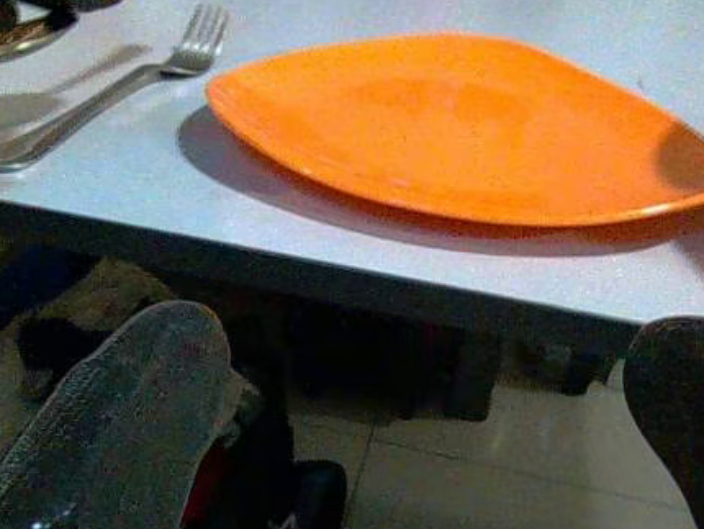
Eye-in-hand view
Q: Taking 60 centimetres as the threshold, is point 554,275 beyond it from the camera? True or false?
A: False.
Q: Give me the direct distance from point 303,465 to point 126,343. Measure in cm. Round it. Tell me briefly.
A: A straight line from point 303,465 to point 126,343 would be 83 centimetres long.
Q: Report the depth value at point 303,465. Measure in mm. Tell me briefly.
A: In camera coordinates, point 303,465 has a depth of 870 millimetres.
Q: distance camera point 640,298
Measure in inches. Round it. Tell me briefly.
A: In camera coordinates, point 640,298 has a depth of 9 inches.
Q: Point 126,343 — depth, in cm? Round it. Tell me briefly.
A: The estimated depth of point 126,343 from the camera is 8 centimetres.
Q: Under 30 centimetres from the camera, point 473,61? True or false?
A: False.
